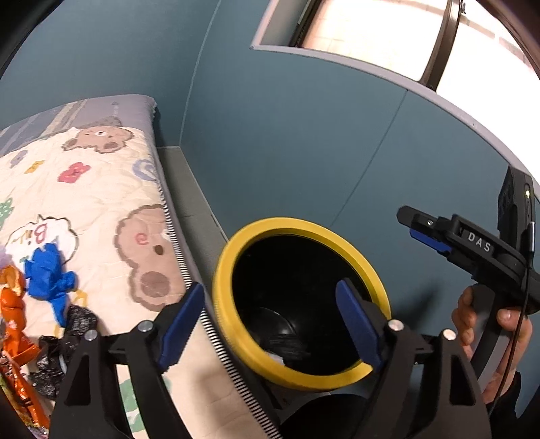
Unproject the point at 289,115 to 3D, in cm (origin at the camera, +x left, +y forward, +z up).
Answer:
(-5.7, 54.4, 33.4)

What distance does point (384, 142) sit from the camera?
348 millimetres

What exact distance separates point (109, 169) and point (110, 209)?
131 millimetres

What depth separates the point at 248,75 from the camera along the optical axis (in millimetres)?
657

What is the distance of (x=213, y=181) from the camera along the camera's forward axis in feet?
3.406

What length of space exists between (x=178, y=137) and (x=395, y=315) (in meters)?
1.804

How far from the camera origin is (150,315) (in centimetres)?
18.7

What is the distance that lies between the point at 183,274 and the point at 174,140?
5.330 ft

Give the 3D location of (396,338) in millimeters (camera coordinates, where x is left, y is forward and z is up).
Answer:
(-50, 62, -43)

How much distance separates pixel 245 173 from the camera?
0.779m

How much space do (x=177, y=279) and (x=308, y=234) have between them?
22.7cm

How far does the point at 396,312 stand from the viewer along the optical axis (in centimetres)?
37.5

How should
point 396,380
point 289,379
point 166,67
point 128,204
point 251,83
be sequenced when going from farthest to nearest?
point 166,67, point 251,83, point 128,204, point 289,379, point 396,380

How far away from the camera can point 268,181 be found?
0.674m

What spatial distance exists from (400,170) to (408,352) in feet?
1.260

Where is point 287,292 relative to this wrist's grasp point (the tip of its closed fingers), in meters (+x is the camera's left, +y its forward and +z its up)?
(-0.039, 0.309, -0.103)

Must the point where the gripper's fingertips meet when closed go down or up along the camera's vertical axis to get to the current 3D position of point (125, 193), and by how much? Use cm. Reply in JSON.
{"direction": "up", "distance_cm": 10.0}

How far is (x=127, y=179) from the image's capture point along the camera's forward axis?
325mm

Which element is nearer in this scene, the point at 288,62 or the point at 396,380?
the point at 396,380

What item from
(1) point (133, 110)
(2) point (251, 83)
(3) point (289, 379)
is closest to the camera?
(3) point (289, 379)

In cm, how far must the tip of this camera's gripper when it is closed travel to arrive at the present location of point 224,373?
12.9

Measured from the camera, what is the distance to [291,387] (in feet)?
0.542

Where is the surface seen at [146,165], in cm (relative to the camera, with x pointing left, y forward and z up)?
(27.5, 38.9, 14.3)

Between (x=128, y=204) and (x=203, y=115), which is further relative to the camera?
(x=203, y=115)

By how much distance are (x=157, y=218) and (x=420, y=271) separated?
0.493 meters

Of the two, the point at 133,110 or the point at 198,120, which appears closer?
the point at 133,110

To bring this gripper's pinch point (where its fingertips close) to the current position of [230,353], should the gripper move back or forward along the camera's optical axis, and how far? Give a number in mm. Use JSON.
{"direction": "forward", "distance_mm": 71}
